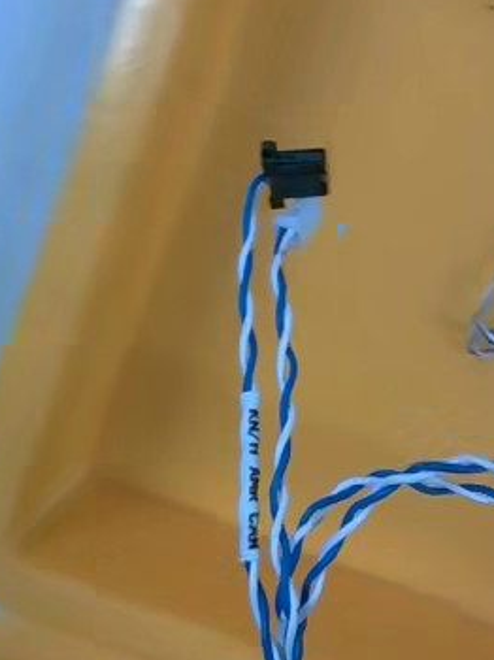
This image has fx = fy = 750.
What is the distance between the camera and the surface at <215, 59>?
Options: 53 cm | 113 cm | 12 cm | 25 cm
25 cm

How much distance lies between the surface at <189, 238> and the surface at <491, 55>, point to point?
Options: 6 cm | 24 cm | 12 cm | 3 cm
12 cm

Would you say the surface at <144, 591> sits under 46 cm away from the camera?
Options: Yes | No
Yes

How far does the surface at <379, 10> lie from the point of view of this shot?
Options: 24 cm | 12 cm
24 cm

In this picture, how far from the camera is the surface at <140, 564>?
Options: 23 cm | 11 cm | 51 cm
23 cm

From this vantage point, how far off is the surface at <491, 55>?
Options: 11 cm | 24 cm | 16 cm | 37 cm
24 cm

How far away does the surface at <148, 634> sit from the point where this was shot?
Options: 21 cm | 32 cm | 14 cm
21 cm

